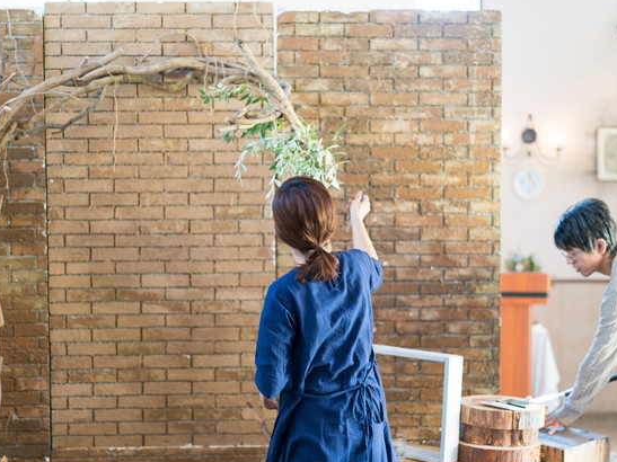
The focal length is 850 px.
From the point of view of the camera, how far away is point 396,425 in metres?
4.59

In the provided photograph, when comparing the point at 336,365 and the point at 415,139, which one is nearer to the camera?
the point at 336,365

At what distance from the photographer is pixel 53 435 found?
458 centimetres

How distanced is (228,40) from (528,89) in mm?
3914

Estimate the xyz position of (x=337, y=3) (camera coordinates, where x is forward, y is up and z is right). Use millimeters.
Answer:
(6374, 1719, 222)

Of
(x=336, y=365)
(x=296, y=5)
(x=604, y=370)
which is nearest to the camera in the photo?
(x=336, y=365)

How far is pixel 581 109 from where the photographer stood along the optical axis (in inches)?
295

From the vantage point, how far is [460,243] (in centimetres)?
455

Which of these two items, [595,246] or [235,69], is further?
[235,69]

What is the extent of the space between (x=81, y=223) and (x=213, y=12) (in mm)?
1326

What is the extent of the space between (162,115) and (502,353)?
9.33 feet

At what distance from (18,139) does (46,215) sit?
442 mm

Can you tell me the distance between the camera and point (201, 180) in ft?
14.9

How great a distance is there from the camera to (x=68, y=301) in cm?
456

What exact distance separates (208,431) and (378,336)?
1050 millimetres

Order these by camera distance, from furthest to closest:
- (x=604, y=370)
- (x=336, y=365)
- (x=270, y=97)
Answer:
(x=270, y=97) → (x=604, y=370) → (x=336, y=365)

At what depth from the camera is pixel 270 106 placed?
13.2ft

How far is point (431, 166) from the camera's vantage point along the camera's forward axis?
14.9 ft

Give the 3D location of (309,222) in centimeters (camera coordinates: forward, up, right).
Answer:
(235, 2, 0)

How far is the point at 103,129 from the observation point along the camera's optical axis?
4541mm

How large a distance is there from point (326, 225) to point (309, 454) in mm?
664

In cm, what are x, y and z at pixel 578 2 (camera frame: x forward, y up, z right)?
(746, 204, 241)

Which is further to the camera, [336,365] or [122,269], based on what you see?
[122,269]
